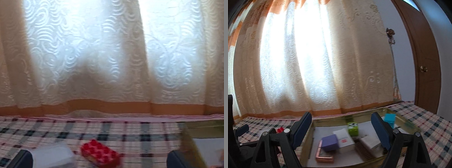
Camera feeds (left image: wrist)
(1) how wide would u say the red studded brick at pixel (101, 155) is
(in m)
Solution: 0.035 metres
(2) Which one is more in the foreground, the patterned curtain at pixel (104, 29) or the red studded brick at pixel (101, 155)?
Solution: the red studded brick
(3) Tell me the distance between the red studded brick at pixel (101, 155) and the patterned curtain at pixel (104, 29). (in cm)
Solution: 24.8 centimetres
